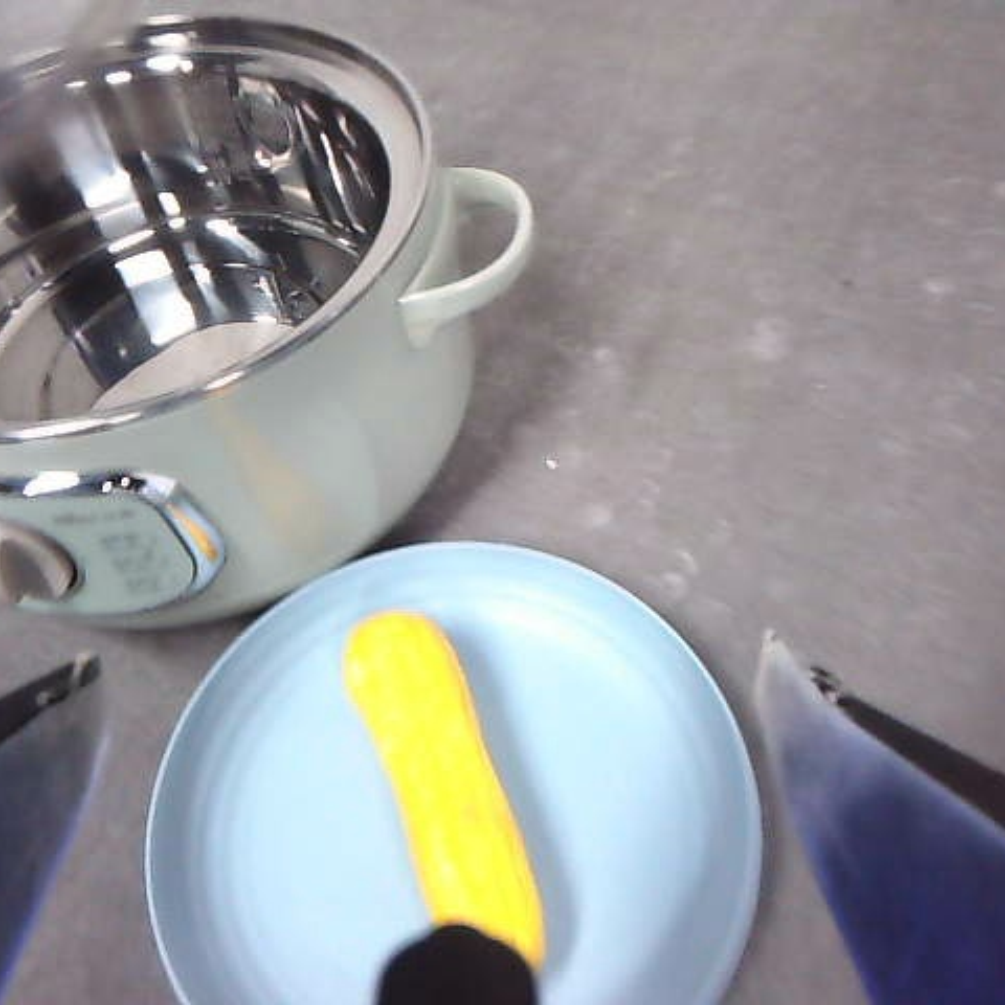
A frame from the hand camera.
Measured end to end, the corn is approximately 11 cm.
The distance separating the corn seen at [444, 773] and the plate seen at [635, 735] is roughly 8 cm.
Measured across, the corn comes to 3 cm.
